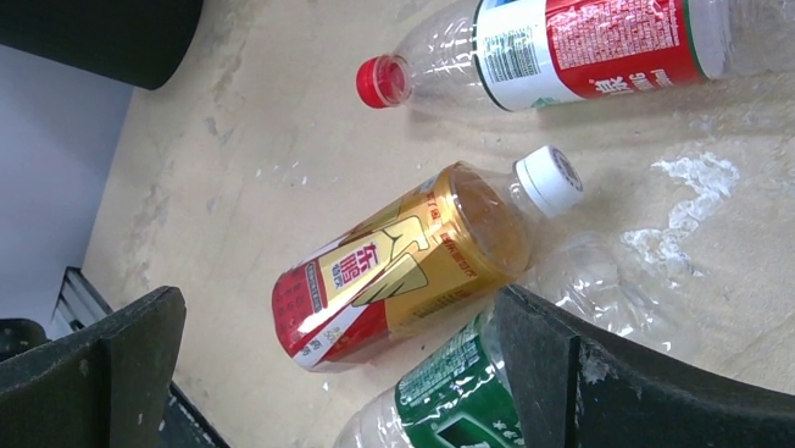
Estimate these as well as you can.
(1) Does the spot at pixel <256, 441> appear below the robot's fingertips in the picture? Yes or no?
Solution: yes
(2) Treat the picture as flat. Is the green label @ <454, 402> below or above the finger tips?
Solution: below
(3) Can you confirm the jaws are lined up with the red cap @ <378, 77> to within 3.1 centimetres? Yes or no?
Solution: no
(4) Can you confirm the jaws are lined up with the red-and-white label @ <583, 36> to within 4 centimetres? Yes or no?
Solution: no
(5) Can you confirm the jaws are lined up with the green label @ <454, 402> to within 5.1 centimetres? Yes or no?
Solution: no
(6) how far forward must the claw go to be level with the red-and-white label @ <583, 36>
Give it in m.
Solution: 0.119
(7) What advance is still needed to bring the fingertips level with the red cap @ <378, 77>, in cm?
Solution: 19.7
